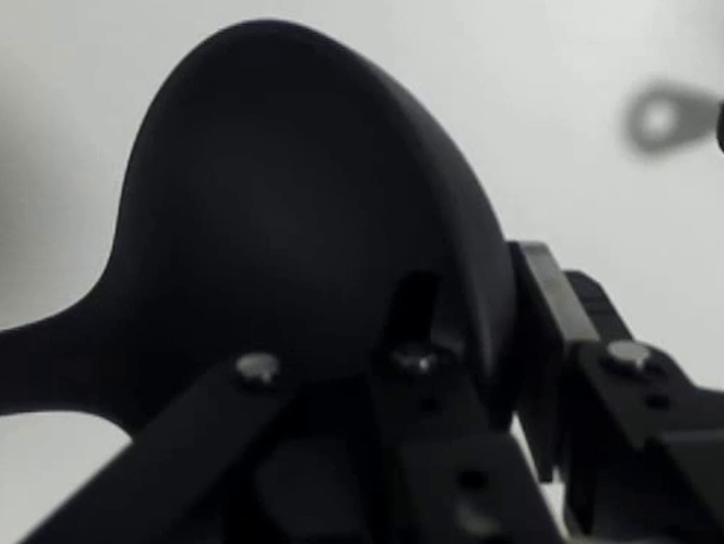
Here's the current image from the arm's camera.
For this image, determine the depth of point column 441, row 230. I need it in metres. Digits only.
0.165

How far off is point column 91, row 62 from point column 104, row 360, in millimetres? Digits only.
112

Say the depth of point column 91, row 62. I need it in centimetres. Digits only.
28.3

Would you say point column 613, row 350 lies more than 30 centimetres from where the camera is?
No.

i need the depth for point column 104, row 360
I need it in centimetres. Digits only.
20.6

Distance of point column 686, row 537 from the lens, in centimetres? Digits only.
10.1

